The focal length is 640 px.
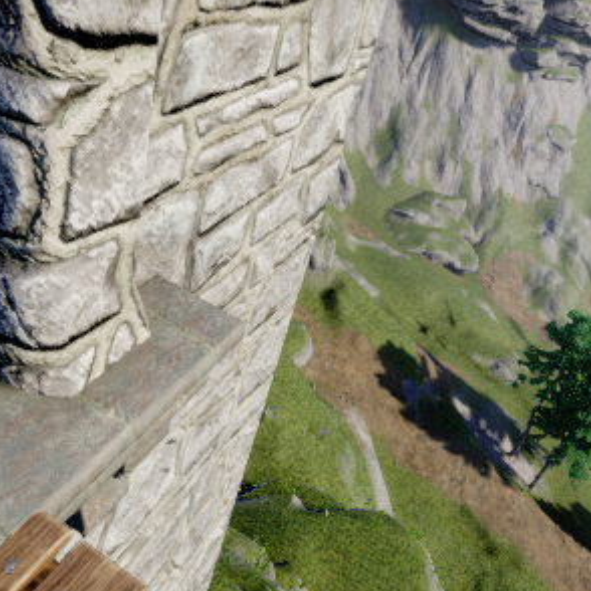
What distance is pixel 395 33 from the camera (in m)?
73.4

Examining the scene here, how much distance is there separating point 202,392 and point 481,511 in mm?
38615

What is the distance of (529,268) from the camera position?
7603 centimetres

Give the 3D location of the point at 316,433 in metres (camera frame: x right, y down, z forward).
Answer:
(0.97, 5.42, 27.76)

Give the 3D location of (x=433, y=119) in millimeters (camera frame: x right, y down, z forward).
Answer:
(16990, -21781, 75583)

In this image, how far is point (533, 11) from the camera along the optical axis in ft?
235

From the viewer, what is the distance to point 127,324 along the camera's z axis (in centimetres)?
272

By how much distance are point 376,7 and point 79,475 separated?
3376 millimetres

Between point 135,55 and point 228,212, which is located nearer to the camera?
point 135,55

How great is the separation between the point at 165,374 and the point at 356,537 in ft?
64.9

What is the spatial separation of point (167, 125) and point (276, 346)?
140 inches

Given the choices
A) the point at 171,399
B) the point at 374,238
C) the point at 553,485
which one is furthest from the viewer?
the point at 374,238

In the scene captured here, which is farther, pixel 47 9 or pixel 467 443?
pixel 467 443

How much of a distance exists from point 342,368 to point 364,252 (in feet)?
82.5

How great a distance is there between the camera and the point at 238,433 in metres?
6.26

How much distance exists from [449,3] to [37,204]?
81242mm

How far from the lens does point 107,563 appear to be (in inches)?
83.0

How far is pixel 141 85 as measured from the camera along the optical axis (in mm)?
2046

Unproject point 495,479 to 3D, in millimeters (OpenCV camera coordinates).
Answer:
(12591, 11082, 41688)

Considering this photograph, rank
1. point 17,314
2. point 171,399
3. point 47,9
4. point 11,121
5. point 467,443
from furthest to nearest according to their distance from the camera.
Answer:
point 467,443, point 171,399, point 17,314, point 11,121, point 47,9

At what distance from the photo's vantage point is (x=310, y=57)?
358cm

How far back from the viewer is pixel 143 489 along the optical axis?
4.66 metres

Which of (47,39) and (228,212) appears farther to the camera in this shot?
(228,212)
